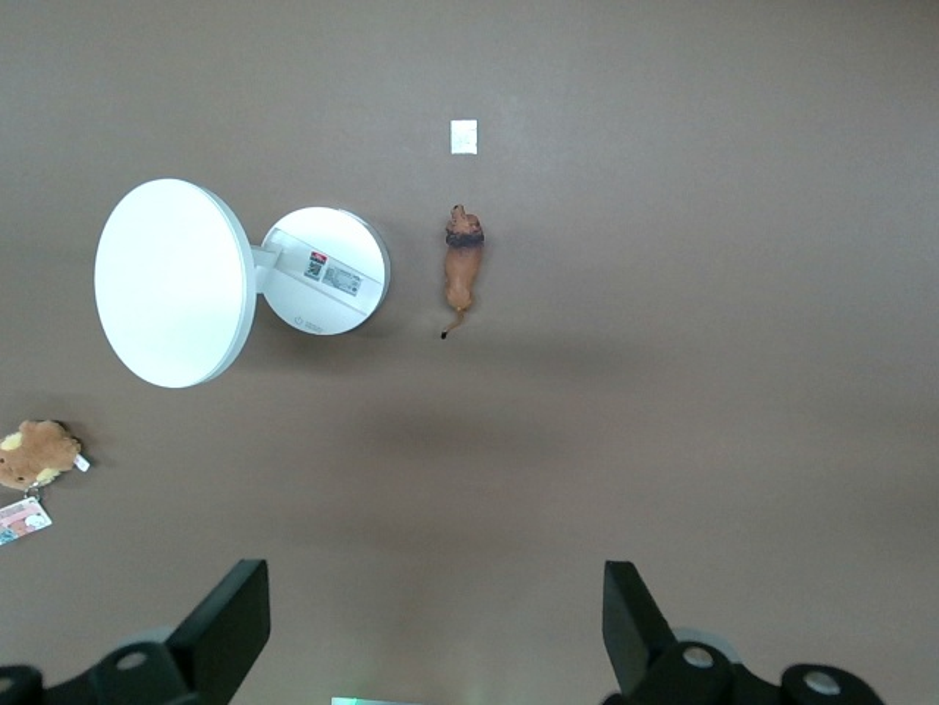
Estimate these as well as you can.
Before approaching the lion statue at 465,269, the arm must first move 0.002 meters right and 0.111 meters up.
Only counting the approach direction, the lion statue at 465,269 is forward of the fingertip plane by 0.348 meters.
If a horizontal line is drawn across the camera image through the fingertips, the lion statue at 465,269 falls above it.
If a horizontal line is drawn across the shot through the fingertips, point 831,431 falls above it.
